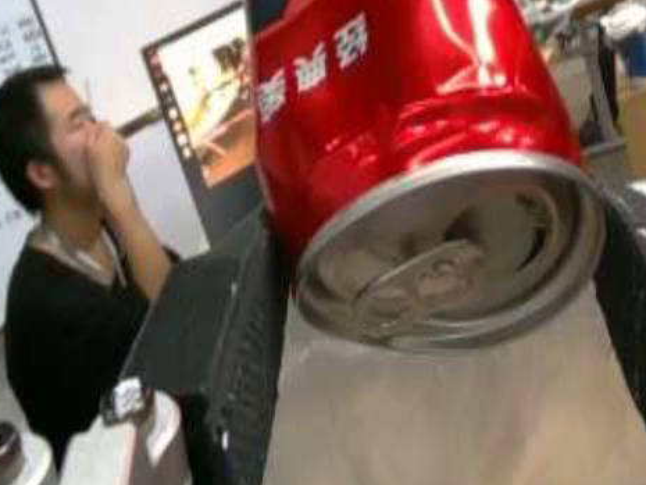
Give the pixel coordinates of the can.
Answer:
(393, 9)

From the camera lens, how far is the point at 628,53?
140.6cm

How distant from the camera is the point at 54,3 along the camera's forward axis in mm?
2903

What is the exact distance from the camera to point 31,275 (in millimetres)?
1583

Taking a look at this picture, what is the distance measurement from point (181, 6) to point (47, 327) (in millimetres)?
2135

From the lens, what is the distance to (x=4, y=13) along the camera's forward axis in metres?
2.65

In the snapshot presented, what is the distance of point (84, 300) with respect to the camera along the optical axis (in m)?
1.57

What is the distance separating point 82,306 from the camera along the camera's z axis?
5.128 ft

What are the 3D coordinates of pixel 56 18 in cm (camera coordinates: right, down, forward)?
(-111.3, -70.9, 289.4)

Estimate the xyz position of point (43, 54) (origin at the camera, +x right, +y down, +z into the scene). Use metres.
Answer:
(-1.101, -0.562, 2.744)

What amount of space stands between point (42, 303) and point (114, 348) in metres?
0.17

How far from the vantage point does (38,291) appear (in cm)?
156.3

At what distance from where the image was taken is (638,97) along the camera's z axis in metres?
1.39
